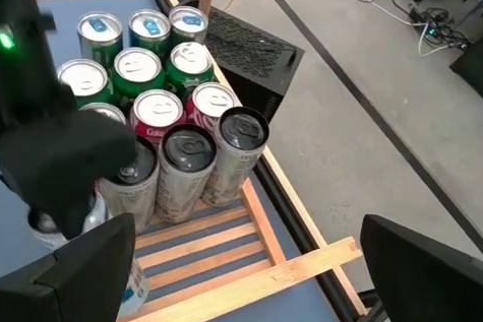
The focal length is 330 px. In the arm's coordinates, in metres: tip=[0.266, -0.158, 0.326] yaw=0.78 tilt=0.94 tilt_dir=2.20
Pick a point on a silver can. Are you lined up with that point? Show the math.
Silver can: at (100, 25)
Going straight down, the gripper lands at: (189, 311)
Error right in the image: about -0.125 m
Error up in the image: about 0.318 m
Image right, in the arm's axes = (cos(yaw), sin(yaw)) = (cos(0.78), sin(0.78)) = (0.711, 0.703)
Image up, in the arm's axes = (-sin(yaw), cos(yaw)) = (-0.703, 0.711)
Move = error right * image right + error up * image up = -0.125 * (0.711, 0.703) + 0.318 * (-0.703, 0.711) = (-0.312, 0.138) m
Goal = tip + move = (0.266, -0.158) + (-0.312, 0.138) = (-0.046, -0.020) m
Distance to move = sqrt((-0.312)^2 + 0.138^2) = 0.341 m
Lined up (within 0.02 m)? 0.341 >= 0.02, so no
